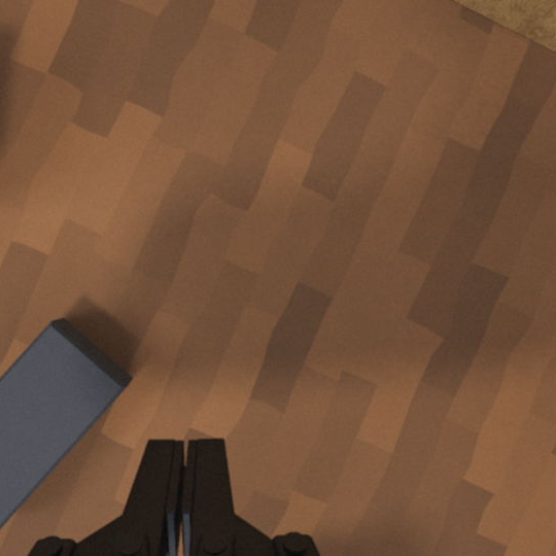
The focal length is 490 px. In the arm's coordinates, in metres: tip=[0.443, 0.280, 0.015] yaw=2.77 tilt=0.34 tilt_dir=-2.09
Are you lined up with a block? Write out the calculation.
Block: at (25, 425)
Where the gripper would land: (190, 405)
Offset right in the picture ≈ -0.054 m
Offset up in the picture ≈ -0.001 m
Picture right, in the arm's axes = (cos(yaw), sin(yaw)) = (cos(2.77), sin(2.77)) = (-0.932, 0.363)
Picture up, in the arm's axes = (-sin(yaw), cos(yaw)) = (-0.363, -0.932)
Move = offset right * picture right + offset up * picture up = -0.054 * (-0.932, 0.363) + (-0.001) * (-0.363, -0.932) = (0.051, -0.019) m
Goal = tip + move = (0.443, 0.280) + (0.051, -0.019) = (0.494, 0.261) m
Length of the move = sqrt(0.051^2 + (-0.019)^2) = 0.054 m
Lined up (within 0.02 m)? 0.054 >= 0.02, so no
